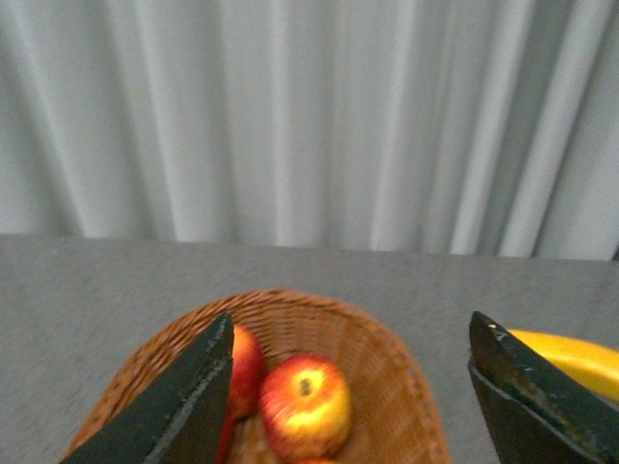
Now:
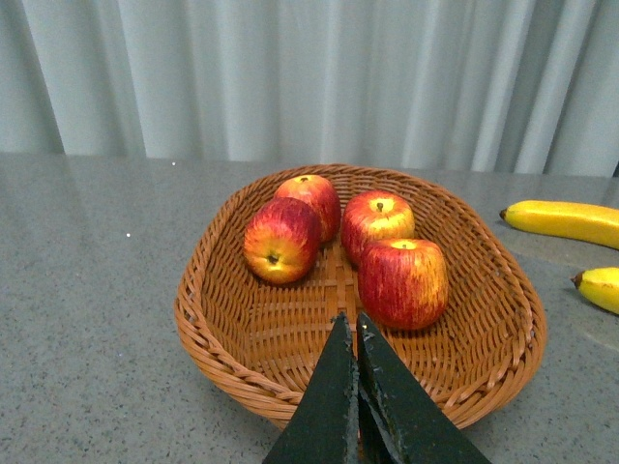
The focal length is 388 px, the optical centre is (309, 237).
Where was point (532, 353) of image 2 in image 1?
out of view
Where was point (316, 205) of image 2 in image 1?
hidden
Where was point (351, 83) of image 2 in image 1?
[309, 162]
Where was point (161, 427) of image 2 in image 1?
out of view
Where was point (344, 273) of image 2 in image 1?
[266, 462]
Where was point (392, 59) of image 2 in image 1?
[355, 134]
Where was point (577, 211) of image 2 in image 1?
[565, 350]
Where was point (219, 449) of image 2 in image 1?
out of view
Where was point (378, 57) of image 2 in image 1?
[340, 132]
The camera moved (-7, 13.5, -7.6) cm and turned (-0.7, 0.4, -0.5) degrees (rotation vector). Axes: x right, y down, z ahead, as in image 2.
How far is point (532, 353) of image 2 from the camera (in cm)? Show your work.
Same point in image 1: out of view, so can't triangulate
Estimated depth: about 20.6 cm
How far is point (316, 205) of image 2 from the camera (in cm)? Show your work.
Same point in image 1: hidden, so can't triangulate
Estimated depth: about 36.2 cm
